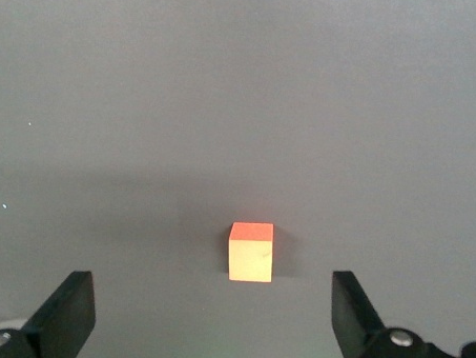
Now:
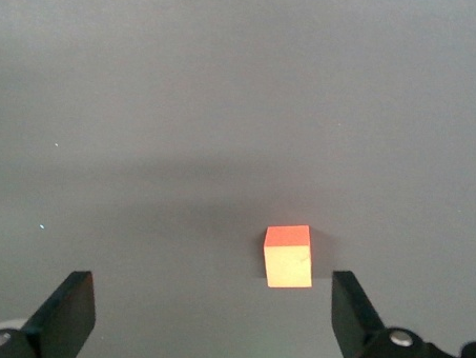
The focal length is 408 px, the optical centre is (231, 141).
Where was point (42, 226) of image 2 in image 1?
[6, 206]
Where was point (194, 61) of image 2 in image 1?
[178, 55]
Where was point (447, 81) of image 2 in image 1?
[412, 97]
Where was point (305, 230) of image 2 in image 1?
[269, 228]
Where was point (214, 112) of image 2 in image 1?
[193, 105]
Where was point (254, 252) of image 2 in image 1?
[218, 245]
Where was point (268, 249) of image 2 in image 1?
[232, 243]
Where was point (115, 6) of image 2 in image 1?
out of view
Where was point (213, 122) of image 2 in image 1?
[191, 116]
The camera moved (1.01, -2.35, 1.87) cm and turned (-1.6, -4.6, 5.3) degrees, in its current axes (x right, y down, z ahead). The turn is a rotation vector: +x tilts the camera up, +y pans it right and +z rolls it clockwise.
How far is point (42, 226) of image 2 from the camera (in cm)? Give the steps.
In image 1: (6, 206)
Lens distortion: small
Corrected for the turn = (6, 206) rotated by (1.6, 4.6, -5.3) degrees = (54, 210)
Shift in y = 210 − 226 = -16 px
Pixels from centre = 210 − 141 = 69 px
Depth = (focal length × move down − pixels from centre × move ahead) / shift = (408 × (-2.35) − 69 × 1.87) / (-16) = (-958.8 − 129.03) / (-16) = -1087.83 / (-16) = 68.0 cm
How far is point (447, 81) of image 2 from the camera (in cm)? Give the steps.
In image 1: (412, 97)
Lens distortion: small
Corrected for the turn = (412, 97) rotated by (1.6, 4.6, -5.3) degrees = (448, 65)
Shift in y = 65 − 81 = -16 px
Pixels from centre = 65 − 141 = -76 px
Depth = (focal length × move down − pixels from centre × move ahead) / shift = (408 × (-2.35) − (-76) × 1.87) / (-16) = (-958.8 − (-142.12)) / (-16) = -816.68 / (-16) = 51.0 cm
